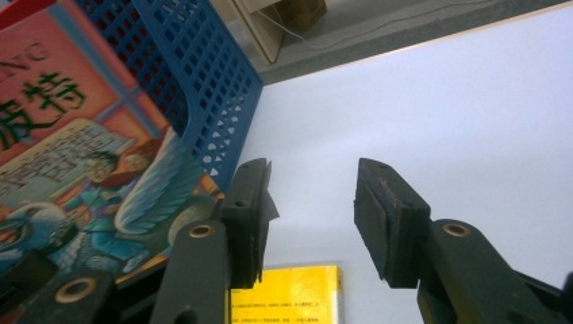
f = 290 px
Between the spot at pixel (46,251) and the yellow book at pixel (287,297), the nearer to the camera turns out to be the spot at pixel (46,251).
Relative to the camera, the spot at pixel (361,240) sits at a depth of 25.4 cm.
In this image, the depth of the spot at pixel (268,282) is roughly 25.0 cm.
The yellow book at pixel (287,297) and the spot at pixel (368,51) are 148.4 cm apart.
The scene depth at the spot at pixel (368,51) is 149.2 cm.
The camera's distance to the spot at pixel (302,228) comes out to 28.7 cm.
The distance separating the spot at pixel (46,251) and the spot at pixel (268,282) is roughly 15.9 cm.
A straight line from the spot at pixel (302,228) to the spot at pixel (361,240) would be 6.0 cm long.
